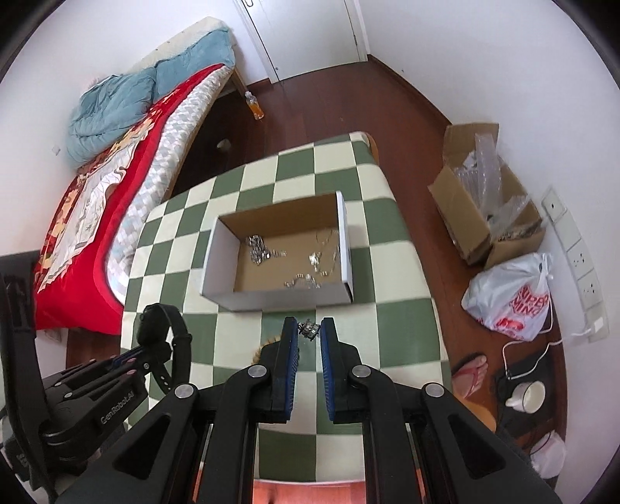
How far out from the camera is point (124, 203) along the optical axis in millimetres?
543

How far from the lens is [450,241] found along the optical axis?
0.728 meters

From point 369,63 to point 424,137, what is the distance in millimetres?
1309

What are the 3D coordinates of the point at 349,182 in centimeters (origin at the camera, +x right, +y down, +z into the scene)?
(6.8, -13.3, 37.3)

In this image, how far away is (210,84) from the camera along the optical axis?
102.2 cm

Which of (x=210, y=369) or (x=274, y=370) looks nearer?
(x=274, y=370)

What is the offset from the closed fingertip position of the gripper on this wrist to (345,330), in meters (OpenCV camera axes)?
(0.044, 0.044, 0.147)

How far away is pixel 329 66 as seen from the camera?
1652mm

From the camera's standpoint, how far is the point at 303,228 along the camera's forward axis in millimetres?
346

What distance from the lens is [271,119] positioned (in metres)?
1.382

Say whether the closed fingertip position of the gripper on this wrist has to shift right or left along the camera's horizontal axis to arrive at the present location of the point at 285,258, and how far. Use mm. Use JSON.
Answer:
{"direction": "left", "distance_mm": 34}

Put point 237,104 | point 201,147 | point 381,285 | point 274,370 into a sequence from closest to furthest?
point 274,370
point 381,285
point 201,147
point 237,104

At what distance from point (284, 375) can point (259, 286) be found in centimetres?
26.9

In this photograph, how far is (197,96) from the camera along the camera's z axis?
3.021ft

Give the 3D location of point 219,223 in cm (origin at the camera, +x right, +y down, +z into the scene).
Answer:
(-12.7, -5.8, 32.6)

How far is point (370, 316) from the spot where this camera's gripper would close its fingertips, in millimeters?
166

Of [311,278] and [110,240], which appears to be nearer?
[311,278]

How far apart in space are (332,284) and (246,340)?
0.506 feet

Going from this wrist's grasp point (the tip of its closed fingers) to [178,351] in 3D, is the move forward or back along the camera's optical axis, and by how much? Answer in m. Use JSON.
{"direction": "forward", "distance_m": 0.032}

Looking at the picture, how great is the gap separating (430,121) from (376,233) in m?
1.170

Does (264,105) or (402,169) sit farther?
(264,105)

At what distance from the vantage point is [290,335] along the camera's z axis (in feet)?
0.334

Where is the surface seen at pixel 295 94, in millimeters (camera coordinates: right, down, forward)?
(-97, -1292, 1502)

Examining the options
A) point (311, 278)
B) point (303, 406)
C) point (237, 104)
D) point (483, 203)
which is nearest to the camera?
point (303, 406)

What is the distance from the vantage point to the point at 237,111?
1628 mm

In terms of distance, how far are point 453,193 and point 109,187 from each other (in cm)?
113.9

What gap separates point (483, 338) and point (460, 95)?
3.161 feet
